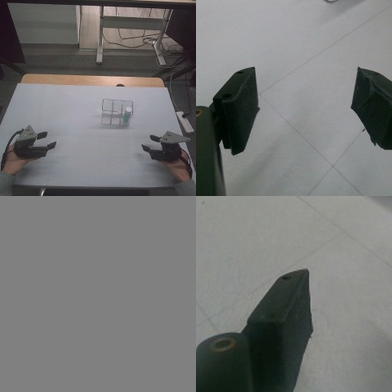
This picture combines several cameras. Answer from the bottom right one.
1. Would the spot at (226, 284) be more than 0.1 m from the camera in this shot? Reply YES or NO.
YES
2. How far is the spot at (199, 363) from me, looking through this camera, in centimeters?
6.7
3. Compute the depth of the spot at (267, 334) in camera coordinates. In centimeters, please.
7.4
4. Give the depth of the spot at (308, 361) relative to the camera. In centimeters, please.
13.7
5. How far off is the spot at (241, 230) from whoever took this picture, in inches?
7.5
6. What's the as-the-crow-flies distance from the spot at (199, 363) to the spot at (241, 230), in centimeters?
13.7
